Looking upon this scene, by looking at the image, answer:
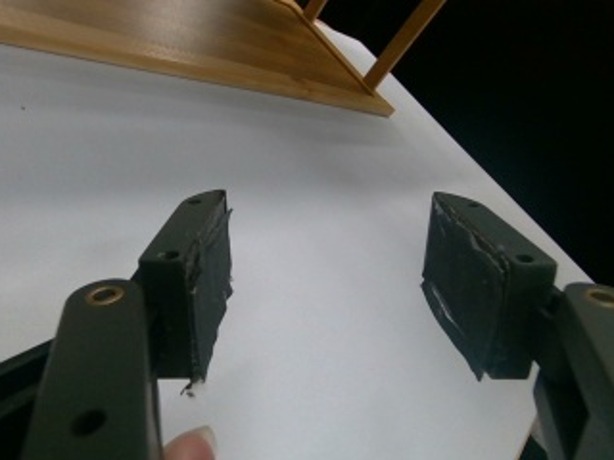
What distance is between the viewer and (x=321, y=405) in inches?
6.79

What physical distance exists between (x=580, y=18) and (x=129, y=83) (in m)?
1.24

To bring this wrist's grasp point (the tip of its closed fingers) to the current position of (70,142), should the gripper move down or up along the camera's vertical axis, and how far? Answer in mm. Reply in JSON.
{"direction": "up", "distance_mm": 47}

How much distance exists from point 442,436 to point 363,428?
5.1cm

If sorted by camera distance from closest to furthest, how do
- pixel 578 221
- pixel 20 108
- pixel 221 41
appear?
pixel 20 108 < pixel 221 41 < pixel 578 221

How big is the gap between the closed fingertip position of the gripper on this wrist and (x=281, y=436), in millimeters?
82

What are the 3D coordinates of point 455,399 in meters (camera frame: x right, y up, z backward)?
(0.080, -0.092, -0.225)

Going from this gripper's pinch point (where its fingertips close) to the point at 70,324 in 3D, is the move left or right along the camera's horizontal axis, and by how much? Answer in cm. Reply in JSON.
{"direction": "left", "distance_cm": 4.6}

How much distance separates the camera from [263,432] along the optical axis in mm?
150

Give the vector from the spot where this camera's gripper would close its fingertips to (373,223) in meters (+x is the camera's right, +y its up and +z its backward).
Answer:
(0.039, 0.012, -0.187)

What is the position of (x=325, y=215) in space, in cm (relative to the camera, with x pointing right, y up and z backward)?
(1.2, 0.9, -27.1)

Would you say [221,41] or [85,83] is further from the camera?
[221,41]

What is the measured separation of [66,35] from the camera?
0.22 m

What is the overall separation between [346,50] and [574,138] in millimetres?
833

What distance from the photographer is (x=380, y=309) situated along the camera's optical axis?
0.785 ft

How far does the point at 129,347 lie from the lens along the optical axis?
0.199ft

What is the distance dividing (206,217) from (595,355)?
0.07 meters

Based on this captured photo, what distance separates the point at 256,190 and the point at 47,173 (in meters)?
0.11

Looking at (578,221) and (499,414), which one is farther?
(578,221)

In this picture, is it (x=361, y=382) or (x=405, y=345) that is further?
(x=405, y=345)

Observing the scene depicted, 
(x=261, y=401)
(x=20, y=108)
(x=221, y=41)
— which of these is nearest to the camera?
(x=261, y=401)

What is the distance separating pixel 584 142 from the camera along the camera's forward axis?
109.1 cm

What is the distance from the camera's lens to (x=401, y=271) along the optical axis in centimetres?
28.0

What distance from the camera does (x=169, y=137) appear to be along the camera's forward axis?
0.23m

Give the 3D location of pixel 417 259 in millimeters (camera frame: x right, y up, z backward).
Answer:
(80, -22, -304)

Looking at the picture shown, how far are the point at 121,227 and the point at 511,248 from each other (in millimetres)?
149

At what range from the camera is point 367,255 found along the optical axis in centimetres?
26.8
